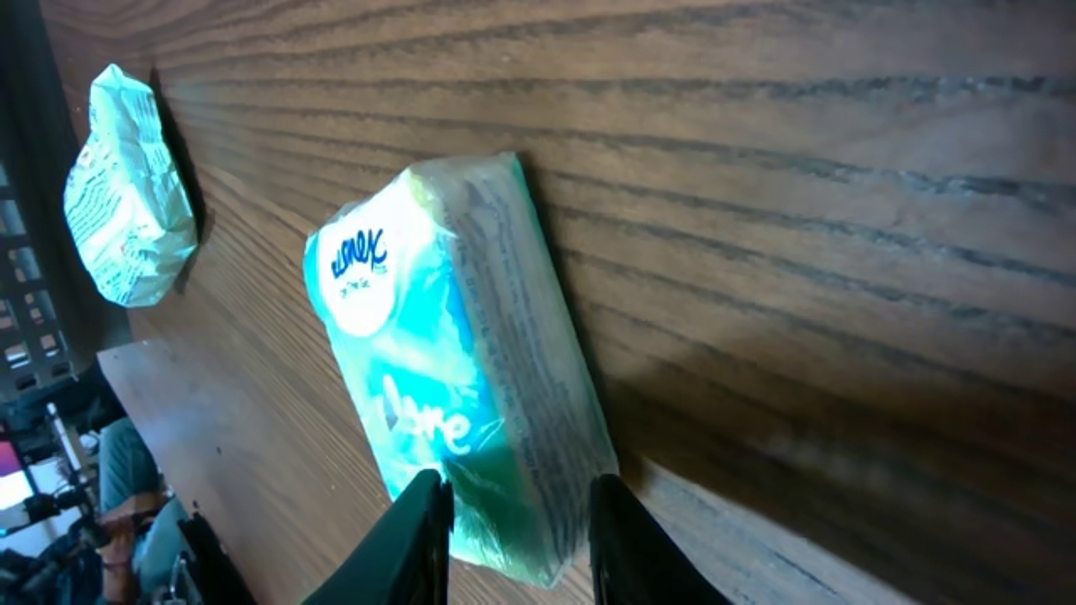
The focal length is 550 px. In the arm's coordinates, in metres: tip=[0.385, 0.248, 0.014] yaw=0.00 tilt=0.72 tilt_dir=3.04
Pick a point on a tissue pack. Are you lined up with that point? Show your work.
Tissue pack: at (454, 380)
Going straight down, the gripper lands at: (531, 500)
Error right in the picture ≈ -0.013 m
Error up in the picture ≈ 0.021 m
Picture right, in the arm's axes = (cos(yaw), sin(yaw)) = (cos(0.00), sin(0.00)) = (1.000, 0.000)
Picture up, in the arm's axes = (-sin(yaw), cos(yaw)) = (0.000, 1.000)
Move = error right * picture right + error up * picture up = -0.013 * (1.000, 0.000) + 0.021 * (0.000, 1.000) = (-0.013, 0.021) m
New position = tip + move = (0.385, 0.248) + (-0.013, 0.021) = (0.372, 0.269) m
Length of the move = sqrt((-0.013)^2 + 0.021^2) = 0.025 m
Lined up (within 0.02 m)? 0.025 >= 0.02, so no
